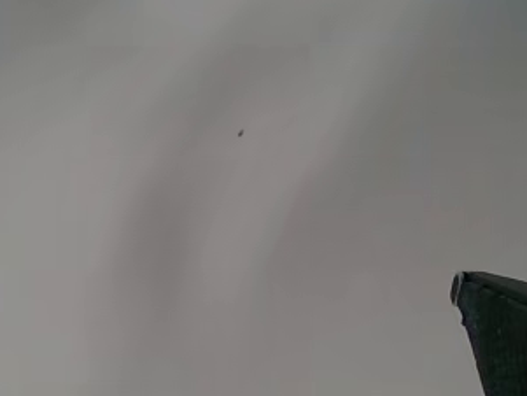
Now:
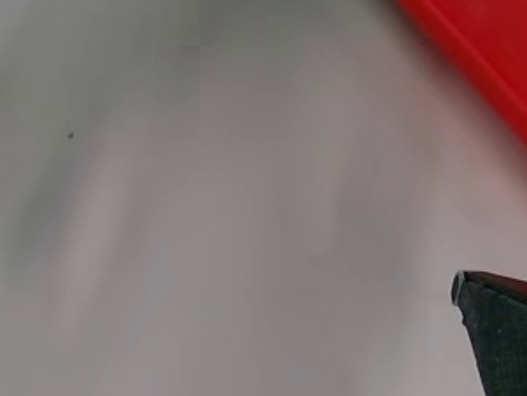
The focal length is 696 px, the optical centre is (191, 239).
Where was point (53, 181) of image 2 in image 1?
[212, 178]
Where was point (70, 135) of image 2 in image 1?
[242, 130]
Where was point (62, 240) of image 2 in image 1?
[207, 247]
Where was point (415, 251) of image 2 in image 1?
out of view
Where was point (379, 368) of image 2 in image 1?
out of view
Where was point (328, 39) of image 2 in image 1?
out of view
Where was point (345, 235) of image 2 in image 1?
out of view
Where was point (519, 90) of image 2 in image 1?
out of view
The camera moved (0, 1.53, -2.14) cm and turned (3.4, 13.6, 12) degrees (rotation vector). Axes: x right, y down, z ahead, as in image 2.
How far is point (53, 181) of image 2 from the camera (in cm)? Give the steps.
Same point in image 1: (212, 178)
Lens distortion: small
Corrected for the turn = (212, 178) rotated by (-3.4, -13.6, -12) degrees = (37, 233)
Disparity in y = 233 − 181 = 52 px
Pixels from centre = 233 − 239 = -6 px
Depth = (focal length × move down − pixels from centre × move ahead) ÷ disparity = (696 × 1.53 − (-6) × (-2.14)) ÷ 52 = (1064.88 − 12.84) ÷ 52 = 1052.04 ÷ 52 = 20.2 cm
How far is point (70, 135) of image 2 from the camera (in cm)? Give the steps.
Same point in image 1: (242, 130)
Lens distortion: small
Corrected for the turn = (242, 130) rotated by (-3.4, -13.6, -12) degrees = (57, 180)
Disparity in y = 180 − 135 = 45 px
Pixels from centre = 180 − 239 = -59 px
Depth = (focal length × move down − pixels from centre × move ahead) ÷ disparity = (696 × 1.53 − (-59) × (-2.14)) ÷ 45 = (1064.88 − 126.26) ÷ 45 = 938.62 ÷ 45 = 20.9 cm
